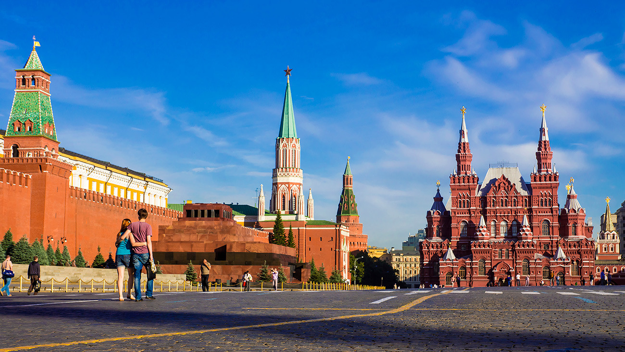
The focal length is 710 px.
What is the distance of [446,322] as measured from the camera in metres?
9.21

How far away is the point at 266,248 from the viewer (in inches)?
2530

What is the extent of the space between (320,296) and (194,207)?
56062mm

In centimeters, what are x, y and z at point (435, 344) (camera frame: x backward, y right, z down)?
(-688, 118, 162)

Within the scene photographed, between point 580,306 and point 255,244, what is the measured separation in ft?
173

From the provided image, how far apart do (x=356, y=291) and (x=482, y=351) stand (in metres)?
18.2

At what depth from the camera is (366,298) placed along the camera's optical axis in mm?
15906

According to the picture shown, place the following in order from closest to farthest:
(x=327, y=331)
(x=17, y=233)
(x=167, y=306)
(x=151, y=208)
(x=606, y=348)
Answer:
1. (x=606, y=348)
2. (x=327, y=331)
3. (x=167, y=306)
4. (x=17, y=233)
5. (x=151, y=208)

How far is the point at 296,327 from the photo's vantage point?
8406 millimetres

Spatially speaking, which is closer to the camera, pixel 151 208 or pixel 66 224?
pixel 66 224

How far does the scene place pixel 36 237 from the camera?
2012 inches

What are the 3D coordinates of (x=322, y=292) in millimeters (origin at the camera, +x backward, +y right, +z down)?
(-22953, 332, 3720)

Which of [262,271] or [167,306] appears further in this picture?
[262,271]

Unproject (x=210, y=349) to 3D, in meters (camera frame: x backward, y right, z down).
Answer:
(-6.46, -0.92, 1.57)

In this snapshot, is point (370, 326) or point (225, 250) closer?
point (370, 326)

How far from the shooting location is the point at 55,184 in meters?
54.0

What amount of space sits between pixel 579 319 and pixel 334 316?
10.8ft

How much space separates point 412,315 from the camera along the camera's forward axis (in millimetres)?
10344

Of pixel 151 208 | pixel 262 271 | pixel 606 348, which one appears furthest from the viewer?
pixel 151 208

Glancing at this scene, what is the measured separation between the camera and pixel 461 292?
781 inches

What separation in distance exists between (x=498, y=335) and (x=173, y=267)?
56.0m

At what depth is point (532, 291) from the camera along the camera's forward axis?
906 inches

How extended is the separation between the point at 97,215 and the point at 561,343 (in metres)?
57.9
